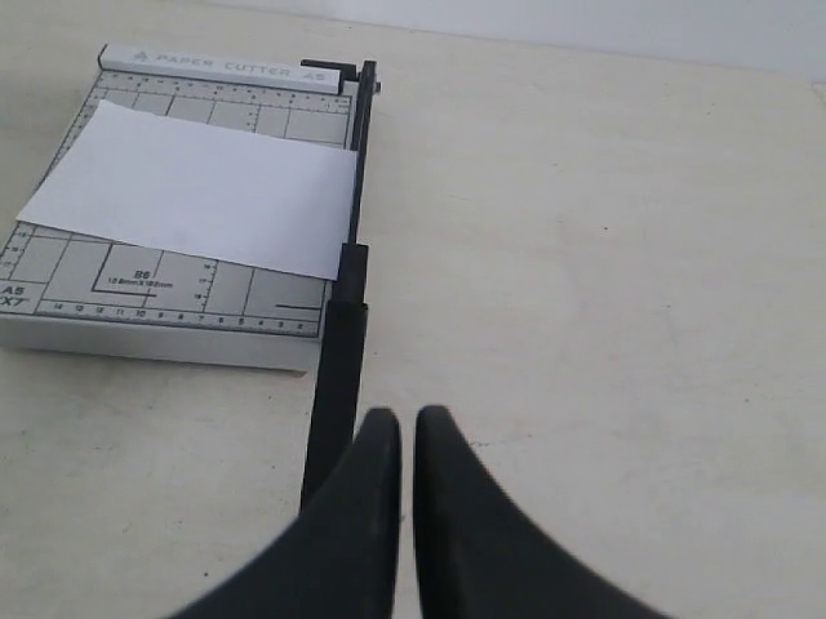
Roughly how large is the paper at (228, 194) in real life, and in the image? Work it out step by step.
True size ≈ 17.6 cm
Edge pixels: (62, 161), (348, 219)
Size in the image = √((348 - 62)² + (219 - 161)²) = 292 px
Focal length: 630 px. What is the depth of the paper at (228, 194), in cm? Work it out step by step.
Depth = focal length · true size / size in the image = 630 · 17.6 / 292 = 38.0 cm
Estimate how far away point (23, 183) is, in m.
0.420
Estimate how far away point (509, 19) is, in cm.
56.8
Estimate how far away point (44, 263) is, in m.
0.341
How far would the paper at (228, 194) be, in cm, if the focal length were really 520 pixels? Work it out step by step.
Depth = focal length · true size / size in the image = 520 · 17.6 / 292 = 31.3 cm
